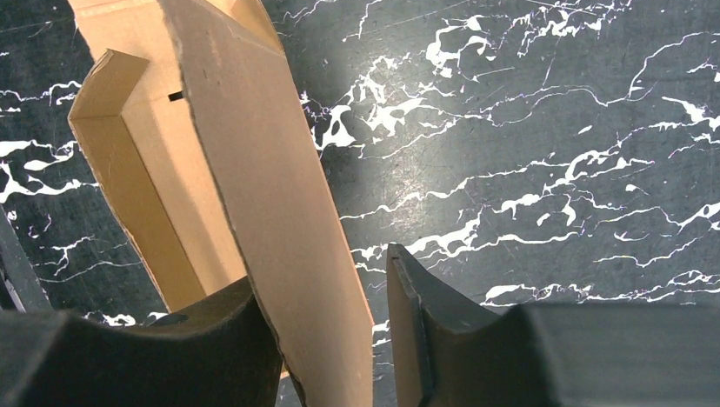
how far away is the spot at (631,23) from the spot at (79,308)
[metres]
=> Around 0.442 m.
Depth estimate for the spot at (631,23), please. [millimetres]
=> Around 245 mm.
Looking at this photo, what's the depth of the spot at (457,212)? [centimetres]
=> Around 27.6 cm.
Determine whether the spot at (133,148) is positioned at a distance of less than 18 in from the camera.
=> Yes.
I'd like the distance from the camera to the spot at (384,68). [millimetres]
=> Around 248 mm.
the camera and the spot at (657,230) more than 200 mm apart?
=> Yes.
